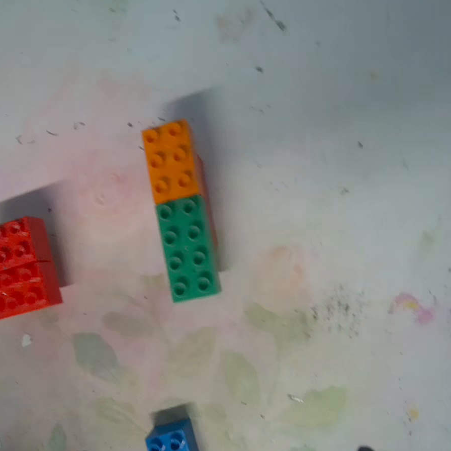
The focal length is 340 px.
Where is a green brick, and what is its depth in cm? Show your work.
Pixel: (183, 215)
Opposite edges: (164, 252), (213, 243)
Apparent span = √((213 - 164)² + (252 - 243)²) = 50 px
Actual span ≈ 3.4 cm
Depth = focal length · actual span / apparent span = 340 · 3.4 / 50 = 23.1 cm
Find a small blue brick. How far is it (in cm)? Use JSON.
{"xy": [173, 449], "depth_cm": 25.2}
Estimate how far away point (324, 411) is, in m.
0.254
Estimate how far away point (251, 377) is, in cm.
26.4
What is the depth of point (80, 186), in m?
0.288
